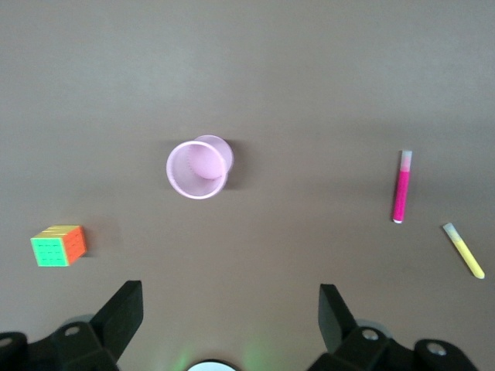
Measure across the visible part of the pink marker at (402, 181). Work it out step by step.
Real size ≈ 13.0 cm
Edges: (397, 223), (407, 151)
Size in pixels = √((407 − 397)² + (223 − 151)²) = 73 px
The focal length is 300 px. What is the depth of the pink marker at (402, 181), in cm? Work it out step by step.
Distance = focal length × real size ÷ size in pixels = 300 × 13.0 ÷ 73 = 53.4 cm
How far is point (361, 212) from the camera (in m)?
0.55
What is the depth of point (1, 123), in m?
0.55
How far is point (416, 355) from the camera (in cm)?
9.7
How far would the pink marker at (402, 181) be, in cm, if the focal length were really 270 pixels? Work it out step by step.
Distance = focal length × real size ÷ size in pixels = 270 × 13.0 ÷ 73 = 48.1 cm
